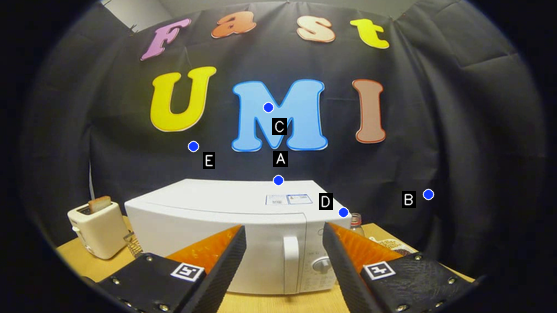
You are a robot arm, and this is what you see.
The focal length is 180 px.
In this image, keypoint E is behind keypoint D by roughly 353 millimeters.
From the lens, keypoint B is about 568 millimeters away.
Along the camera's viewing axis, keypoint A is 606 millimeters out.
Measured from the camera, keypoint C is 593 millimeters away.
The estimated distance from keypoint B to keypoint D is 650 millimeters.
